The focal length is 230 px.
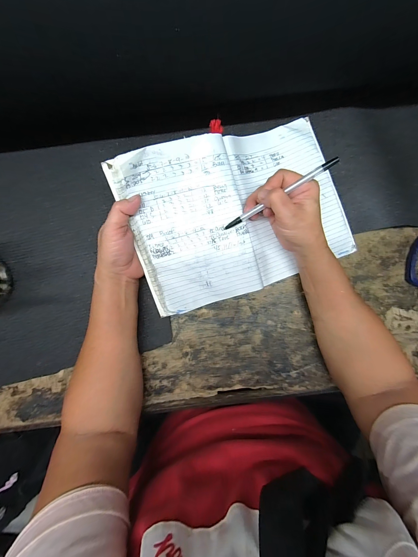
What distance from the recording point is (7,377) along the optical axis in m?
0.328

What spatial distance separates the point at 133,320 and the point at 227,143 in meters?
0.253

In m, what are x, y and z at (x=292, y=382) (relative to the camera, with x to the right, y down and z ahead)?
(0.118, 0.146, 0.323)

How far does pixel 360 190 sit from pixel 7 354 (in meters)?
0.538

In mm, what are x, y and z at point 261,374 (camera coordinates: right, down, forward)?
(74, 134, 322)

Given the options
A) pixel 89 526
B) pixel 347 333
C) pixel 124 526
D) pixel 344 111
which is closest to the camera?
pixel 89 526

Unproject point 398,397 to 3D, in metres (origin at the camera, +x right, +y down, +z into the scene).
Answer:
(0.209, 0.131, 0.250)

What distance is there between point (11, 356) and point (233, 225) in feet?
1.174

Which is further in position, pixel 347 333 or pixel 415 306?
pixel 415 306

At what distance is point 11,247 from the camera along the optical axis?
0.322 meters

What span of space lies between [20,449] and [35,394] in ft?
1.296

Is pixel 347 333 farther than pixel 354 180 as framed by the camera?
No

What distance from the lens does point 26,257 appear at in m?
0.321

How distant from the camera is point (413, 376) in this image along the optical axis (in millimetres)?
256

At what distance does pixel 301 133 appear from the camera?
0.997 ft

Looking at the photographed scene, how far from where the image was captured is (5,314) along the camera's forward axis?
1.059 feet

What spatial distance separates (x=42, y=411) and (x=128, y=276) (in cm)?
23.5

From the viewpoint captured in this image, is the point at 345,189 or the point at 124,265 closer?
the point at 124,265

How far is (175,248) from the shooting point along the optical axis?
283 millimetres

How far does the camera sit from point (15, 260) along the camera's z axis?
31.9 cm

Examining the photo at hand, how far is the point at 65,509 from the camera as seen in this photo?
19.4cm

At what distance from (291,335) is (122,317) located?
22.8cm

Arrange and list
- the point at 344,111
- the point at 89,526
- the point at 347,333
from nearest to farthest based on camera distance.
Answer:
the point at 89,526, the point at 347,333, the point at 344,111
